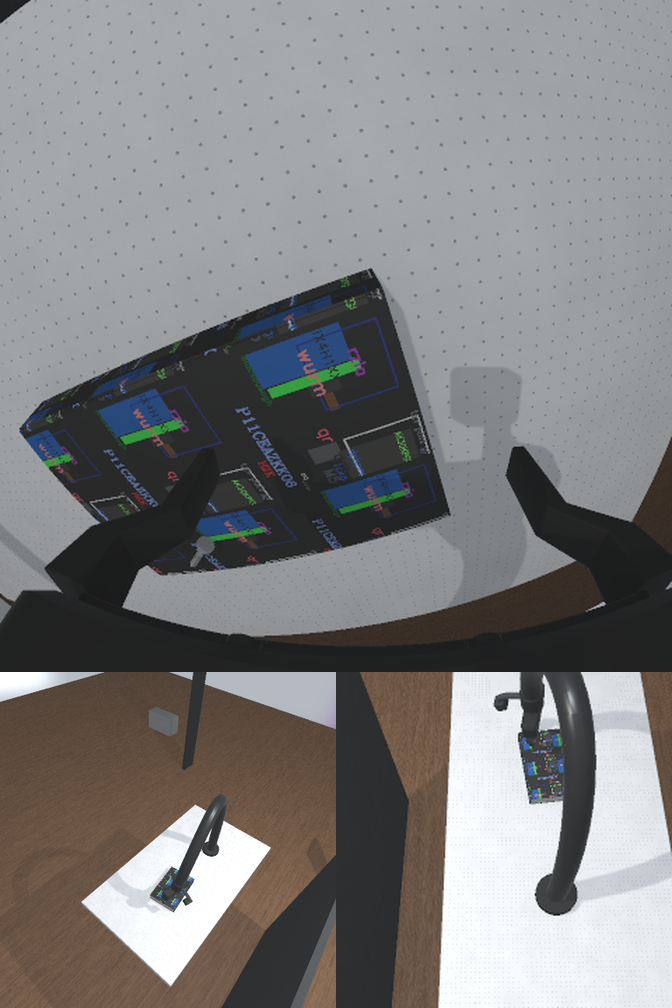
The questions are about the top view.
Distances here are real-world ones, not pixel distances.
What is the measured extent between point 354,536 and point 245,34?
0.228 metres

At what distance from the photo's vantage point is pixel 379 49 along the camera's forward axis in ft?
0.341

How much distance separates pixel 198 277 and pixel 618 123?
19.8 centimetres

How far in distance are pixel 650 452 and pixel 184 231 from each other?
351 millimetres

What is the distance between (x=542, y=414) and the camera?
179 millimetres

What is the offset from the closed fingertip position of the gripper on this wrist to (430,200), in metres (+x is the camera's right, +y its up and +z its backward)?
(0.028, 0.089, -0.031)

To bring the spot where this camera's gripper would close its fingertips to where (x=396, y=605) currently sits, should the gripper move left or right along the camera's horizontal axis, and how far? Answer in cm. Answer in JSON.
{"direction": "right", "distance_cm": 4.3}

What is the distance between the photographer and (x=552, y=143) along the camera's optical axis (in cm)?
11.9

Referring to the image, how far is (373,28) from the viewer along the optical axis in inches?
3.94

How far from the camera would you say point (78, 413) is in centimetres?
13.1

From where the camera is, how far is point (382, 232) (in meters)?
0.134

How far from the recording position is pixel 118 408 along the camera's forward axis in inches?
5.15

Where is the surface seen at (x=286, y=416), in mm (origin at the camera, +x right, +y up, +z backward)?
(-19, -30, -135)

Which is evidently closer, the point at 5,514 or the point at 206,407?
the point at 206,407

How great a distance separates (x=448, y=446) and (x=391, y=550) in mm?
101

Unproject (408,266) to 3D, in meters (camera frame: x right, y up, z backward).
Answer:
(0.028, 0.027, -0.140)

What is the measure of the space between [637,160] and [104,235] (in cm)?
24.2

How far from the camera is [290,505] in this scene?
15.8 centimetres

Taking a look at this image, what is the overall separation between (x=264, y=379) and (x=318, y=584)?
20.9 centimetres

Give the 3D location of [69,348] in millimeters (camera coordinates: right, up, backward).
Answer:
(-129, -6, -146)

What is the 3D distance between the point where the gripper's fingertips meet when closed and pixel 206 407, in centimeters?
6.7

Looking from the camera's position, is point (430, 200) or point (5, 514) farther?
point (5, 514)

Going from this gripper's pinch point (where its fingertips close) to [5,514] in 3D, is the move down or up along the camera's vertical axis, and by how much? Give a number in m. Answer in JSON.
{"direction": "down", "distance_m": 0.118}

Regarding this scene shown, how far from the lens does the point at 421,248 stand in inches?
5.40
